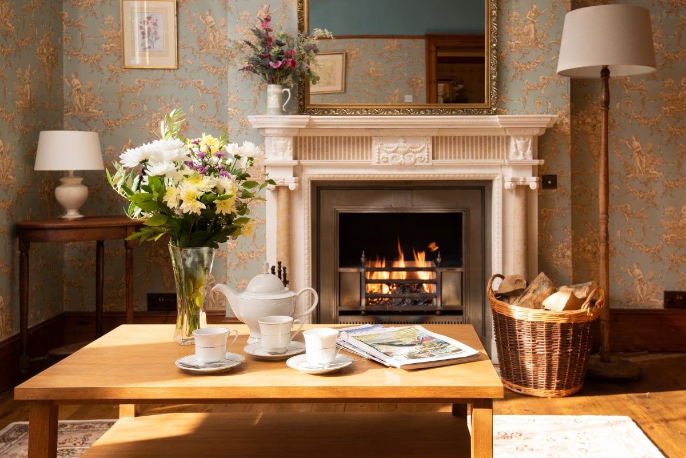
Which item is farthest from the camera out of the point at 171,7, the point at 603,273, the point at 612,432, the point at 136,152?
the point at 171,7

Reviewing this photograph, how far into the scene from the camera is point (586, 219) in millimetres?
3791

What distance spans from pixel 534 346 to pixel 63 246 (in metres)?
2.76

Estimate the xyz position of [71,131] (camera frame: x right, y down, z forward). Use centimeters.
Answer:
(-137, -49, 325)

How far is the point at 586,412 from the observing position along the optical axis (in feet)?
9.02

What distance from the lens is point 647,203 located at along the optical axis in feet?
12.3

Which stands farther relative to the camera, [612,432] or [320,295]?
[320,295]

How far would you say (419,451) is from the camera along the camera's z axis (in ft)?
5.28

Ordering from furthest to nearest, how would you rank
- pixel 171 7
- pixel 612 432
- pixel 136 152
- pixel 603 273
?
pixel 171 7
pixel 603 273
pixel 612 432
pixel 136 152

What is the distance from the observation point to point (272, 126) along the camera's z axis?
339 cm

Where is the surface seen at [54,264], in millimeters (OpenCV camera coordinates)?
(-1696, 208, 3793)

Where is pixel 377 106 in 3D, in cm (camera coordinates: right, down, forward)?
(19, -67, 356)

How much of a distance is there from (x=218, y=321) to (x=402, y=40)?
194 cm

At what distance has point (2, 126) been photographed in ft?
10.3

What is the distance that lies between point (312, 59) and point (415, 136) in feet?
2.26

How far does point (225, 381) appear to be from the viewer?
145 cm

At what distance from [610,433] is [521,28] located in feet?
7.03

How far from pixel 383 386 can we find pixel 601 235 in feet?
7.20

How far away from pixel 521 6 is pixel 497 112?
0.59m

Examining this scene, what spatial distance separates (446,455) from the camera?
158 centimetres

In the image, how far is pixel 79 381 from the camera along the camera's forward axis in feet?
4.78

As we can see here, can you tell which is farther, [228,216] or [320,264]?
[320,264]
